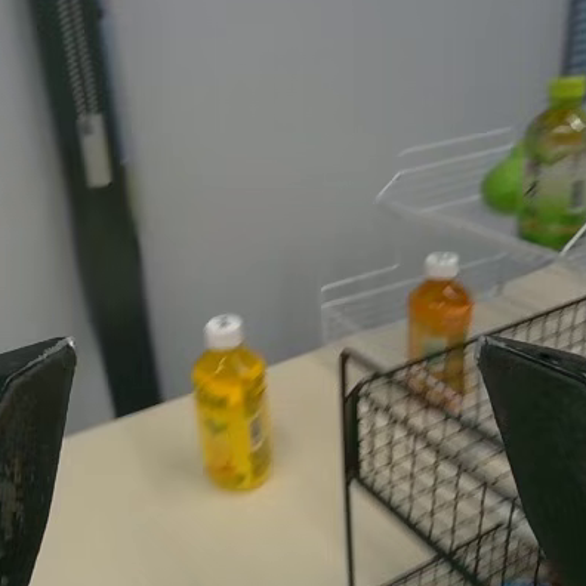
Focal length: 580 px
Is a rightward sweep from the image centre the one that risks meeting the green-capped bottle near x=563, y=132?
yes
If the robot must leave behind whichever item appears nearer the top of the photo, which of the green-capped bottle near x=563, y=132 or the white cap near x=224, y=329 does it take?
the white cap
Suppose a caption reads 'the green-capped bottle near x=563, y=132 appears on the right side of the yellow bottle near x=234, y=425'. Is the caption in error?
no
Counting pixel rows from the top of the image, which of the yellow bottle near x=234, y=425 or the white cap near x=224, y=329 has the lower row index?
the white cap
